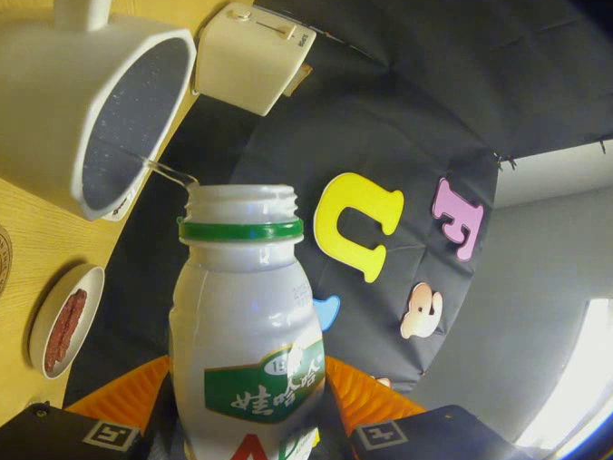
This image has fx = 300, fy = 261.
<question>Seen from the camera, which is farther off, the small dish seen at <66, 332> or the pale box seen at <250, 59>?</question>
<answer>the pale box</answer>
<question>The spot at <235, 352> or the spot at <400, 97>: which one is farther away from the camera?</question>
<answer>the spot at <400, 97></answer>
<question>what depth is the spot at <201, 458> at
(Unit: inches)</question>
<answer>approx. 3 in</answer>
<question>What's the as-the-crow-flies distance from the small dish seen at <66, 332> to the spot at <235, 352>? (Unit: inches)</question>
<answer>approx. 13 in</answer>
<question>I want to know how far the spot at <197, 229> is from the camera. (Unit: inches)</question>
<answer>approx. 3 in</answer>
